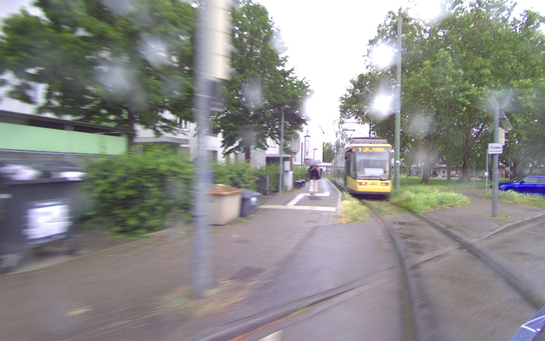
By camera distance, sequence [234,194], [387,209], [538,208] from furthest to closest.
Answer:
1. [538,208]
2. [387,209]
3. [234,194]

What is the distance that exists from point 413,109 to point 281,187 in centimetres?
1138

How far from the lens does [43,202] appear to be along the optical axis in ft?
14.8

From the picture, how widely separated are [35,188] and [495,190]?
69.5 feet

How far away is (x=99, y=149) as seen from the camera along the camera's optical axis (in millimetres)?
7728

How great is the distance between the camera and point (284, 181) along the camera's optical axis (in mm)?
17308

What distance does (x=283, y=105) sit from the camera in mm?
16743

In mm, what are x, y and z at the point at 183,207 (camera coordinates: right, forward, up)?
(-2154, 7612, -863)

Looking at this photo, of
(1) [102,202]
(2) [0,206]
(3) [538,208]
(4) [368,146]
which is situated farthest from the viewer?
(4) [368,146]

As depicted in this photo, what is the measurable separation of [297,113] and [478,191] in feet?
50.5

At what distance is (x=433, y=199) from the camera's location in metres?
13.5

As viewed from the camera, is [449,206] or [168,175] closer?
[168,175]

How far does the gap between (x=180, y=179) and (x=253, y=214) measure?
2.78m

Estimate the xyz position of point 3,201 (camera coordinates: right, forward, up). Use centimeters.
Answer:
(-345, 410, -39)

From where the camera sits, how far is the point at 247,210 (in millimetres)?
9071

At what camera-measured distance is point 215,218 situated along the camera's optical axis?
766 cm

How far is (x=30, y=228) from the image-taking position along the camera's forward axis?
14.0 feet

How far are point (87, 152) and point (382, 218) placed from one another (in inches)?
336

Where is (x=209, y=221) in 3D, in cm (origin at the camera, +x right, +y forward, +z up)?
(-153, 768, -119)

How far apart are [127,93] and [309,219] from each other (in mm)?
6444

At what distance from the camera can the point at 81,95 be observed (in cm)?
948

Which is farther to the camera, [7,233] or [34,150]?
[34,150]

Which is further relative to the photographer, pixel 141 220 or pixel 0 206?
pixel 141 220
